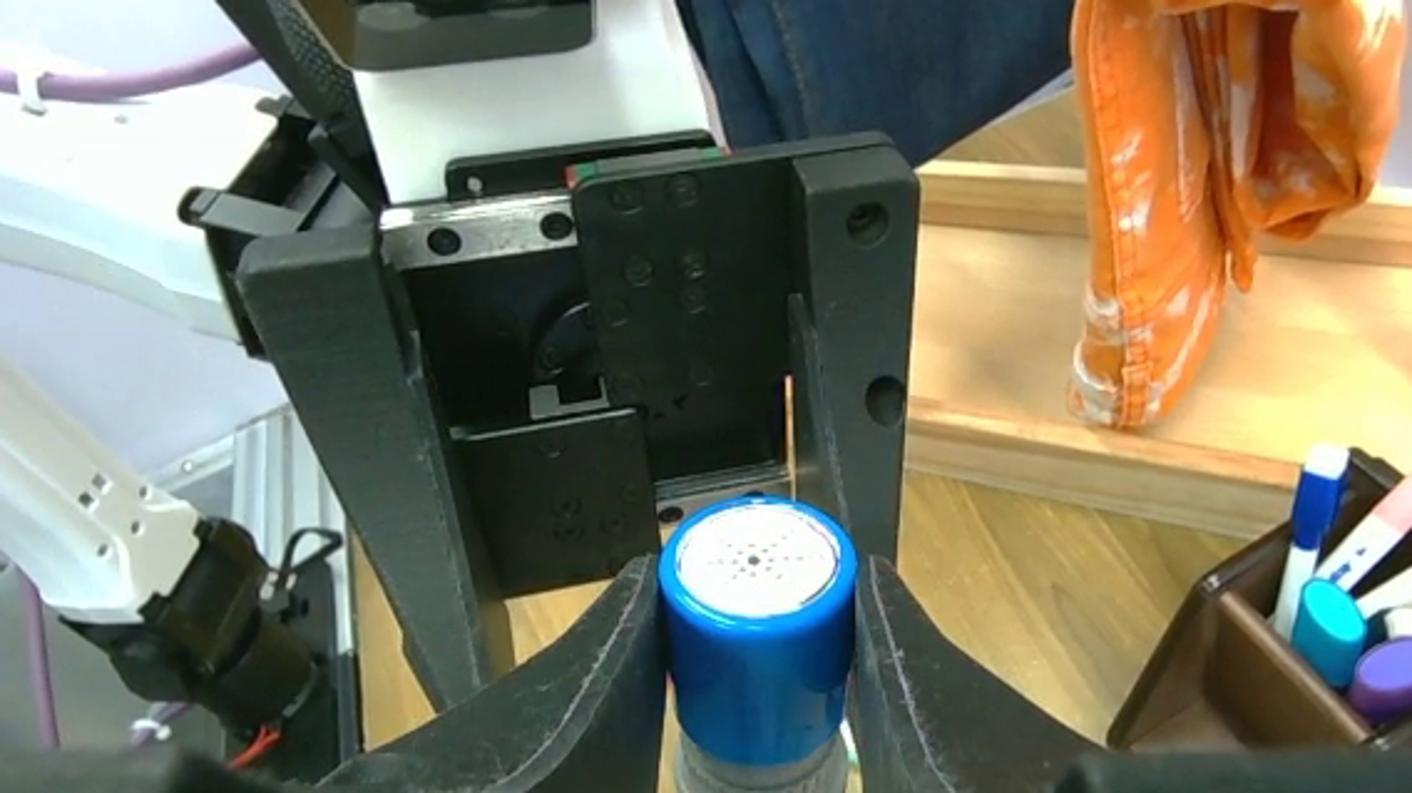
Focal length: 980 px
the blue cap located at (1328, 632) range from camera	32 cm
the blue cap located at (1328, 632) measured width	2 cm
